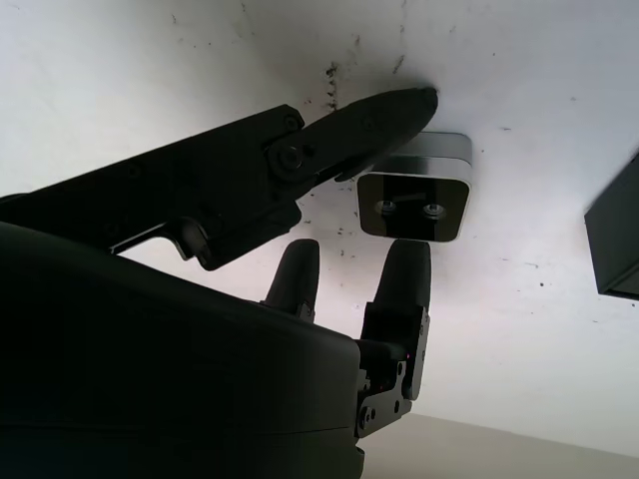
Q: How far is pixel <23, 61> from where the picture was taken?
A: 6.5 in
Q: Find which of pixel <481, 419> and pixel <447, 240> lies farther from the camera.
A: pixel <481, 419>
Q: how far away is pixel <601, 296> from the camera in this shot
A: 8.7 in
Q: Please determine whether pixel <506, 290> is closer to the camera than pixel <106, 63>. Return a boolean.
A: false
Q: If I'm looking through this camera, how far away is pixel <585, 109>?
A: 5.1 in
